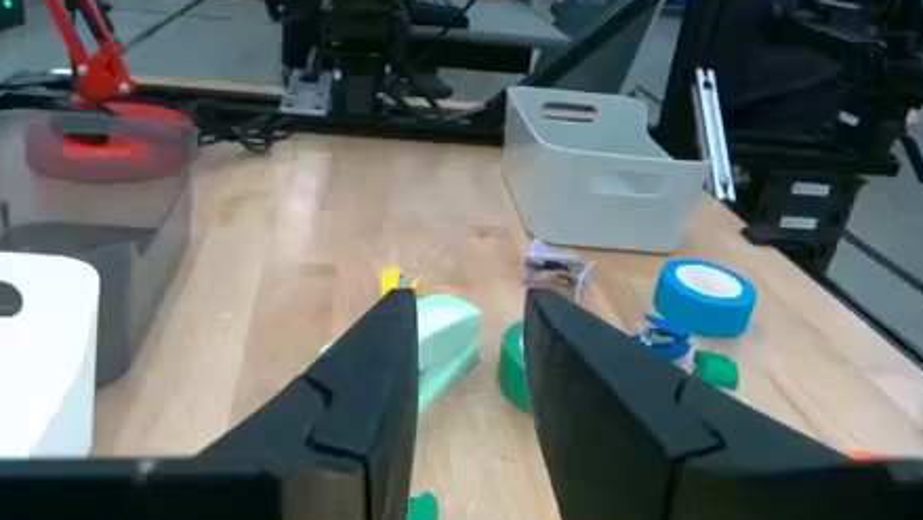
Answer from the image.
Question: lateral delta fingertips to the green tape near (x=509, y=382)
I need it in inches.
Answer: Probably 1.8 in right.

Question: How far should the end effector advance along its axis to be level with the green tape near (x=509, y=382)? I need it in inches.
Answer: Around 8.2 in forward.

